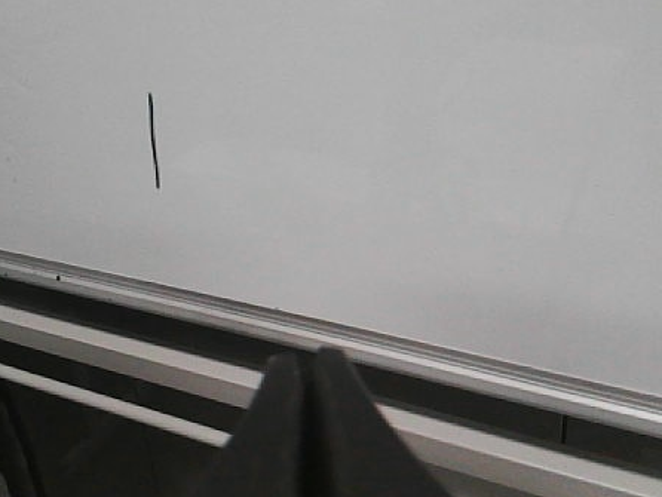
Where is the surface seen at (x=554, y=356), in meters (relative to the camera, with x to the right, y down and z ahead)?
(0.100, 0.048, 0.334)

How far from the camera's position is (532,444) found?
0.37 metres

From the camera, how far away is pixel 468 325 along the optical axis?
1.136ft

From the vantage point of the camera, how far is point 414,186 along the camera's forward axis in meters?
0.33

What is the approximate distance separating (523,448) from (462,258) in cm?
10.7

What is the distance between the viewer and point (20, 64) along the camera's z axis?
0.39 metres

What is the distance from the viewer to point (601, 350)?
32.3 centimetres

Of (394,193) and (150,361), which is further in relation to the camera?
(150,361)

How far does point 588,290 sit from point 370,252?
0.10 meters

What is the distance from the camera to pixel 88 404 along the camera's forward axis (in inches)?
20.17

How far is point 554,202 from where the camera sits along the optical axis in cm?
30.2

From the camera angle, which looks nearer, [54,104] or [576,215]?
[576,215]

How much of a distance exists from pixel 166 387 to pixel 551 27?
0.32 m

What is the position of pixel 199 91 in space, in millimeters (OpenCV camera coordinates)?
(-64, -77, 349)

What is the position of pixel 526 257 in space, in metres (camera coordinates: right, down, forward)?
(0.084, 0.004, 0.318)

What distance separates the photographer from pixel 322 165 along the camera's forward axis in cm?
33.9

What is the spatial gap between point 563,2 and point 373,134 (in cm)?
9.5

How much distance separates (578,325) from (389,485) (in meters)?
0.27

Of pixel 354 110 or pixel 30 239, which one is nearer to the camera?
pixel 354 110

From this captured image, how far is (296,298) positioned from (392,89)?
0.13 m

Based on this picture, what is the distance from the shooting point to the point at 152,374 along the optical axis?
18.06 inches

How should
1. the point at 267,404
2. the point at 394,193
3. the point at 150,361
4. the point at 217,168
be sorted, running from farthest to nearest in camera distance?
the point at 150,361 → the point at 217,168 → the point at 394,193 → the point at 267,404

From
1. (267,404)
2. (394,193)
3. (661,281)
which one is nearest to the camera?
(267,404)
